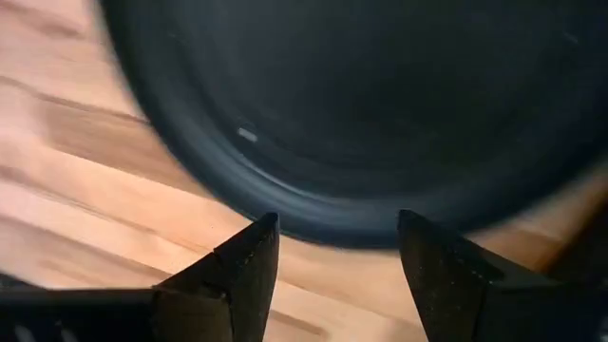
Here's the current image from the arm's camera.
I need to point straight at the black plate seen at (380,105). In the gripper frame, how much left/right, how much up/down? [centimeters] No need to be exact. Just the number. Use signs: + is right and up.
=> [2, 4]
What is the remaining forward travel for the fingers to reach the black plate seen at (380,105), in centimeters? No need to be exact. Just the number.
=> 4
